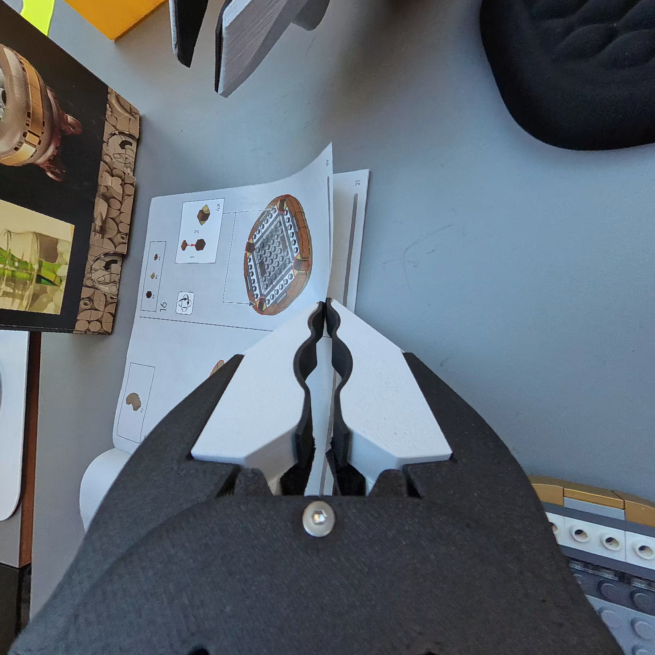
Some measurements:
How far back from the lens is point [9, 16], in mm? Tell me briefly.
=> 162 millimeters.
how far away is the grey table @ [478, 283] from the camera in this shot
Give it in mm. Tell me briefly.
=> Depth: 130 millimeters.
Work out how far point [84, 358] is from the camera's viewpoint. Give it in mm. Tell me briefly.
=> 233 millimeters.
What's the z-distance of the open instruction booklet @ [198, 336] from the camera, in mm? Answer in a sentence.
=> It's about 189 millimeters away.
